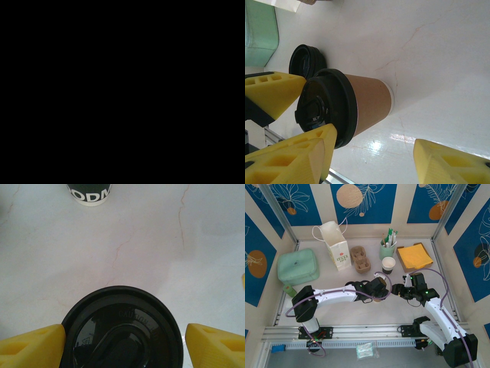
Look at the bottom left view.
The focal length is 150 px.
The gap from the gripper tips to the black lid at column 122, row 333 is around 0.5 cm.
